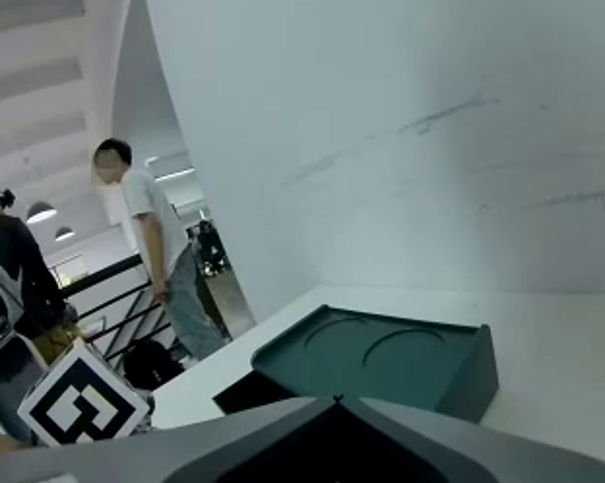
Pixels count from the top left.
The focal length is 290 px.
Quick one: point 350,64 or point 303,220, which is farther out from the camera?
point 303,220

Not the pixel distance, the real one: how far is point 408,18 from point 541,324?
46.5 cm

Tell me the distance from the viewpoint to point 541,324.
28.7 cm

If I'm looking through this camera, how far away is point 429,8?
32.6 cm

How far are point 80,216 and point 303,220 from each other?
507.8 cm

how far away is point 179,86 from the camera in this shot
102.3 cm

